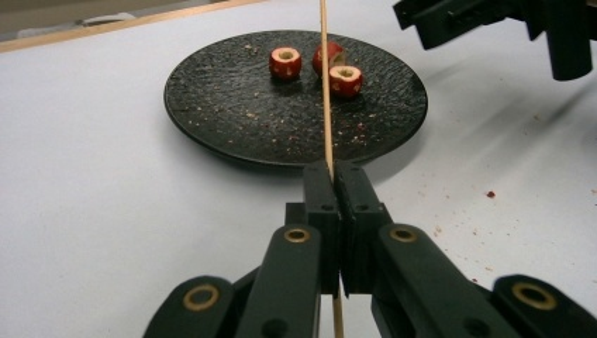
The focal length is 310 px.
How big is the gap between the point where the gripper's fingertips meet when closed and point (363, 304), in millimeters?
68

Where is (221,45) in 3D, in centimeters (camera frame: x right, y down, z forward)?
(-7.5, -11.9, 29.5)

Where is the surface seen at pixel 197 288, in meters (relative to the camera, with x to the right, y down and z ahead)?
(-0.019, 0.023, 0.059)

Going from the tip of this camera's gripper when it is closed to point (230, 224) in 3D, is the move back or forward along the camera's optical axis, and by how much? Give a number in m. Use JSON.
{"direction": "forward", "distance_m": 0.062}

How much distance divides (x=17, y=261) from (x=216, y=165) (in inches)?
4.47

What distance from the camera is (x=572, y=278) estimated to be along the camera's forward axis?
0.522 feet

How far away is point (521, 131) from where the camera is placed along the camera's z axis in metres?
0.251

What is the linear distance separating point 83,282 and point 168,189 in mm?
66

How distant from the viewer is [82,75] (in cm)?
28.8

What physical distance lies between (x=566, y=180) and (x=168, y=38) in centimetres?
39.9

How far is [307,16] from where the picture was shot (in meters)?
0.423

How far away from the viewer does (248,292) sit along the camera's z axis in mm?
66

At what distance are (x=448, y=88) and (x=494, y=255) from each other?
187mm

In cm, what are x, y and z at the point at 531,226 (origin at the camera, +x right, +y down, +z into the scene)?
(14.0, 3.4, 18.3)

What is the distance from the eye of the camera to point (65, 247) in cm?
16.1

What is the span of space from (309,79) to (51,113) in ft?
0.705

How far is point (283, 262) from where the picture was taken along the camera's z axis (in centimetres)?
6.2

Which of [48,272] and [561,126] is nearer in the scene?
[48,272]

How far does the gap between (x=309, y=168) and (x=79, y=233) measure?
0.144 meters

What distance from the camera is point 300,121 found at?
9.17 inches

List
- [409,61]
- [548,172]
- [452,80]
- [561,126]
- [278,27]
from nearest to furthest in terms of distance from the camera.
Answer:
[548,172] → [561,126] → [452,80] → [409,61] → [278,27]

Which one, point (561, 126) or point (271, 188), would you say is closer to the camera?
point (271, 188)

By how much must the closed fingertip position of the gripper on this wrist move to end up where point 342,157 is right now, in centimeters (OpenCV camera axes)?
(1.8, -1.5, 7.8)

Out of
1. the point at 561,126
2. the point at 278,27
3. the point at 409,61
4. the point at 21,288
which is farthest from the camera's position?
the point at 278,27

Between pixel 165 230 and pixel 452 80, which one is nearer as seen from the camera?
pixel 165 230

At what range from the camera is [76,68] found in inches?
11.71

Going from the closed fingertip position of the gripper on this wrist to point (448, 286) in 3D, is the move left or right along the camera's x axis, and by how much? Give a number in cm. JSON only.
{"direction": "right", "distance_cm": 1.7}
